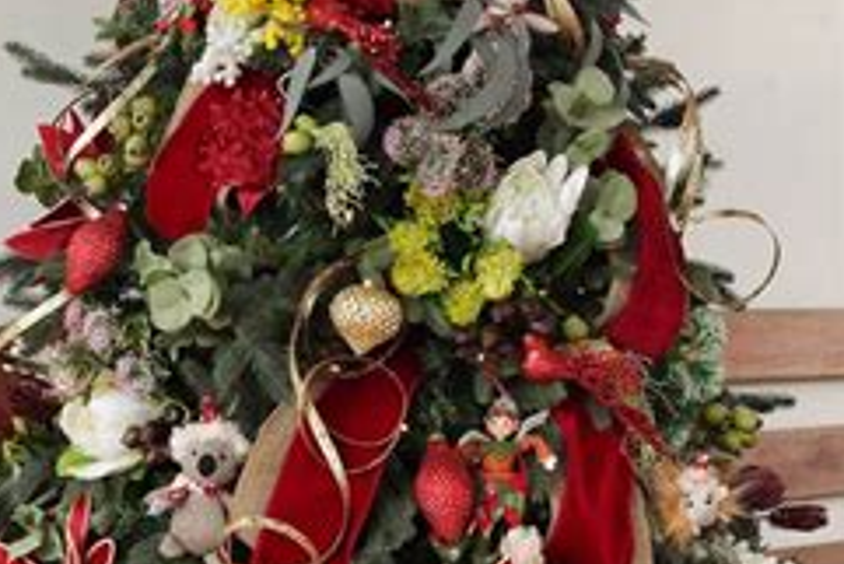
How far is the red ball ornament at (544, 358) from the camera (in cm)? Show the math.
Endpoints: (540, 335), (540, 383)
Physical span: about 4.8 cm
Apparent span = 383 - 335 = 48 px
Focal length: about 2020 px
Depth = focal length * physical span / apparent span = 2020 * 4.8 / 48 = 202.0 cm
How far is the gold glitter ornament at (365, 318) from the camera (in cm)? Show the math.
Endpoints: (338, 336), (396, 295)
Physical span: about 7.1 cm
Apparent span = sqrt((396 - 338)^2 + (336 - 295)^2) = 71 px
Depth = focal length * physical span / apparent span = 2020 * 7.1 / 71 = 202.0 cm
